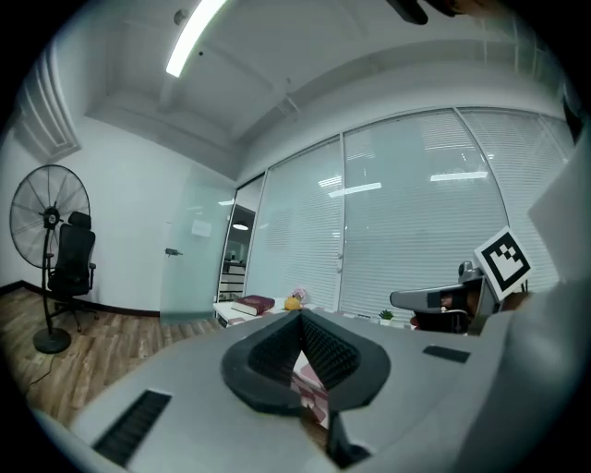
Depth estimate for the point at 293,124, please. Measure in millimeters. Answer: 1736 millimeters
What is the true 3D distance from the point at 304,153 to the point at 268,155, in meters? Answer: 0.736 meters
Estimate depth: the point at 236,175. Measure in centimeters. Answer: 243.6 centimeters
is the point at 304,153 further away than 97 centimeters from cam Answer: Yep
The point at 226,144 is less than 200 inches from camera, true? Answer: Yep
